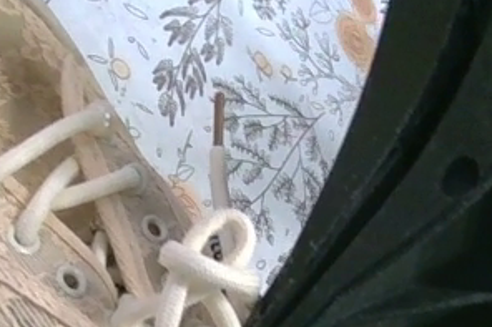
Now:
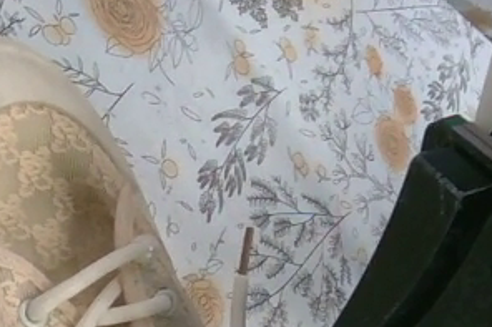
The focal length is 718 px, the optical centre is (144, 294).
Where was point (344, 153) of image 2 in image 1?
[308, 53]
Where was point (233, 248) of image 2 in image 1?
[202, 150]
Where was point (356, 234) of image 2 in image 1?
[333, 137]
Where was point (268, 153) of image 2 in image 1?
[226, 53]
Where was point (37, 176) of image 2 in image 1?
out of view
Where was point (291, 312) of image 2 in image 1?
[276, 220]
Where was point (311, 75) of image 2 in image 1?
out of view
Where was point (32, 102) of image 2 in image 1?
out of view
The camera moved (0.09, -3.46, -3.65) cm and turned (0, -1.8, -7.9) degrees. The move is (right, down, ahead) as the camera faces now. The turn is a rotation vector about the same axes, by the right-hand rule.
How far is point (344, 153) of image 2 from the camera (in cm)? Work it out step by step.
Same point in image 1: (308, 53)
Lens distortion: small
Corrected for the turn = (308, 53) rotated by (0, 1.8, 7.9) degrees = (364, 78)
Disparity in y = 78 - 153 = -75 px
Pixels from centre = 78 - 294 = -216 px
Depth = (focal length * move down - pixels from centre * move ahead) / disparity = (718 * (-3.46) - (-216) * (-3.65)) / (-75) = (-2484.28 - 788.4) / (-75) = -3272.68 / (-75) = 43.6 cm
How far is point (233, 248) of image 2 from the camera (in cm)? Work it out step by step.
Same point in image 1: (202, 150)
Lens distortion: small
Corrected for the turn = (202, 150) rotated by (0, 1.8, 7.9) degrees = (244, 160)
Disparity in y = 160 - 248 = -88 px
Pixels from centre = 160 - 294 = -134 px
Depth = (focal length * move down - pixels from centre * move ahead) / disparity = (718 * (-3.46) - (-134) * (-3.65)) / (-88) = (-2484.28 - 489.1) / (-88) = -2973.38 / (-88) = 33.8 cm
